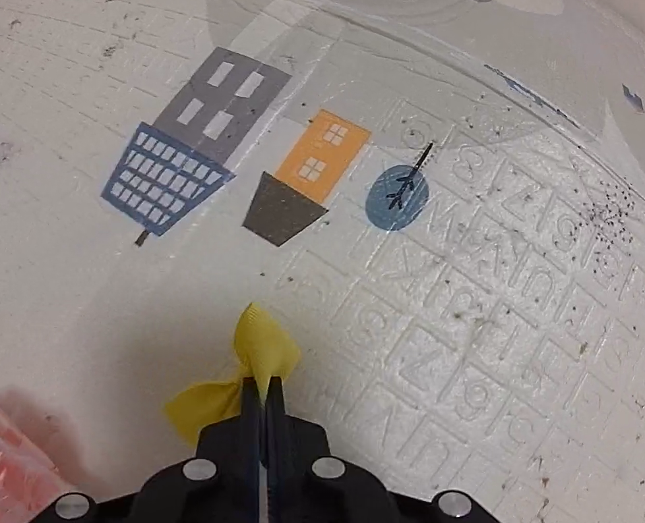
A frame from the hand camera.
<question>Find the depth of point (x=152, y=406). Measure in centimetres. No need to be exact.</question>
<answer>It's 14 centimetres away.</answer>
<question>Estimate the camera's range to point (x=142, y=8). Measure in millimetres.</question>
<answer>Roughly 242 millimetres from the viewpoint.</answer>
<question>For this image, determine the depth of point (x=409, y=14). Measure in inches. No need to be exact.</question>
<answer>About 13 inches from the camera.</answer>
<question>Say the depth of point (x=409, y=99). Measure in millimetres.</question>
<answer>It's roughly 210 millimetres from the lens.</answer>
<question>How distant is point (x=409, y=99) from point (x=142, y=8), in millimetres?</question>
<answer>My estimate is 209 millimetres.</answer>
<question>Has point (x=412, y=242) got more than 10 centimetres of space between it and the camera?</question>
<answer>Yes.</answer>
